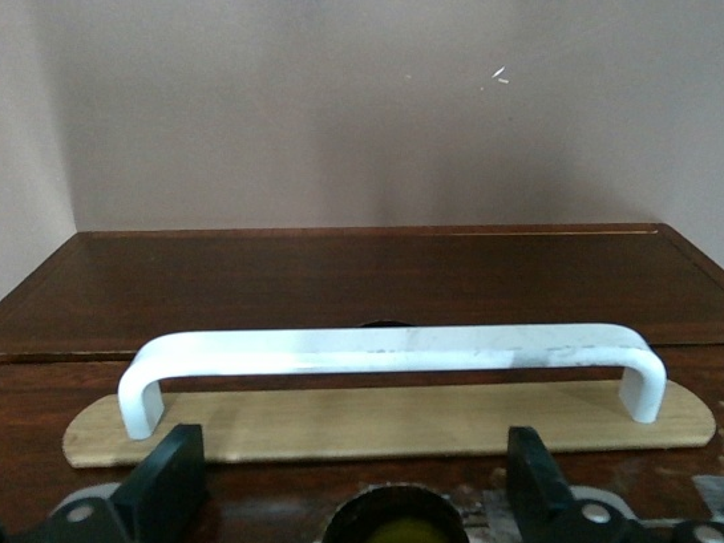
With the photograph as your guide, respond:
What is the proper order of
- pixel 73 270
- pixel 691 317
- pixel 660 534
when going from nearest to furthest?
1. pixel 660 534
2. pixel 691 317
3. pixel 73 270

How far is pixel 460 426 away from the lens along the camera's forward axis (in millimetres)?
160

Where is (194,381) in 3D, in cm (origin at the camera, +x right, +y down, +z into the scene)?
(-5.8, 3.8, 18.4)

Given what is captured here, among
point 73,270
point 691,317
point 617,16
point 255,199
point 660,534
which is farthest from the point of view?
point 255,199

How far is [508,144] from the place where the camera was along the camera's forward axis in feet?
0.900

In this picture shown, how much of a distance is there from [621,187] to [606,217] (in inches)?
0.75

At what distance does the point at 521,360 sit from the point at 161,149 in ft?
0.726

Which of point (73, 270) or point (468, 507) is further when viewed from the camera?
point (73, 270)

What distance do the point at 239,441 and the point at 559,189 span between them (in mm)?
221

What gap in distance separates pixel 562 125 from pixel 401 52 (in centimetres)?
9.5

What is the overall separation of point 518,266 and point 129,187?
0.215m

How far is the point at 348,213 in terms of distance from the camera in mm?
297

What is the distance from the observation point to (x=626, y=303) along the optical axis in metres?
0.224

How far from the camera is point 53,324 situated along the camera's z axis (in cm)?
22.3

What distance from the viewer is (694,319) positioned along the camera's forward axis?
211 millimetres

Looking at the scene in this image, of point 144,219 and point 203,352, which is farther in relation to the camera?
point 144,219

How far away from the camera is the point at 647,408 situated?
0.155 meters

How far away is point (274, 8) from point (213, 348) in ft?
0.565

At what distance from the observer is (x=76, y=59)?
25.5 centimetres

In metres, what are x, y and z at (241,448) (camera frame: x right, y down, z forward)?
(-0.036, 0.053, 0.157)

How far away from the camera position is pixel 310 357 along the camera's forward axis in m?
0.148

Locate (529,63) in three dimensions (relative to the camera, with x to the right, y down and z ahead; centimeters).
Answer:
(8.5, -10.5, 25.3)

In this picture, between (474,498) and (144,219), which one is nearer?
(474,498)
